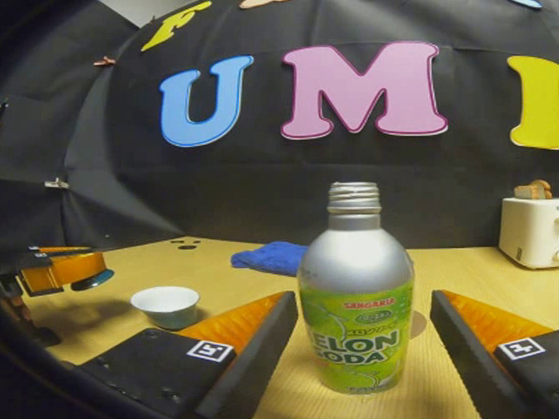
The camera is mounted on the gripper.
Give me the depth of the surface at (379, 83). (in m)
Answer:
Close to 0.507 m.
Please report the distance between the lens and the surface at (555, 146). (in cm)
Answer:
35.9 cm, roughly.
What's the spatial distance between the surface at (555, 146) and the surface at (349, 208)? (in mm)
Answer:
Just about 671 mm.
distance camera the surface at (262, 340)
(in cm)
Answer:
It's 10.5 cm away.
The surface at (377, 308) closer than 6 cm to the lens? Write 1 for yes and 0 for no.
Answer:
0
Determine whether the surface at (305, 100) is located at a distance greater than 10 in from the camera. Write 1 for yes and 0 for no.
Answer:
1
